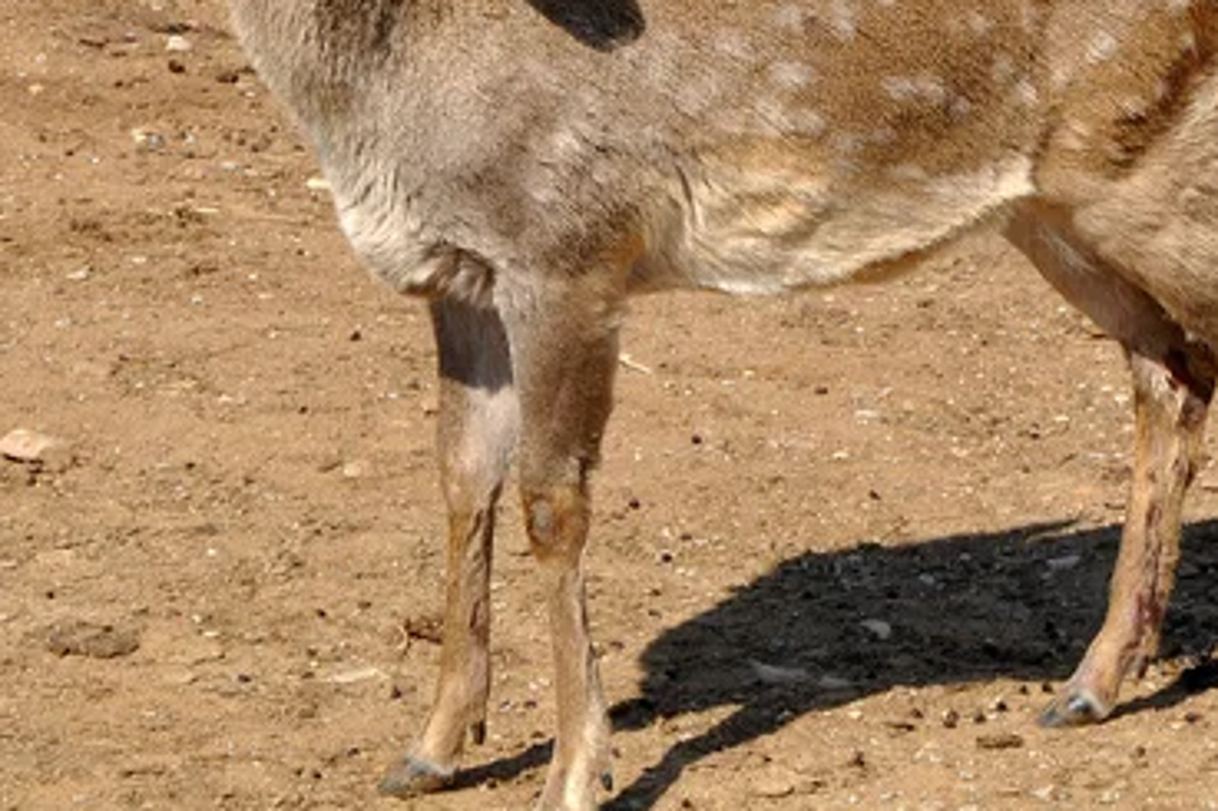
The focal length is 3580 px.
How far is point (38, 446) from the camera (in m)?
10.031
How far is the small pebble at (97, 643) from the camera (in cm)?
901.6
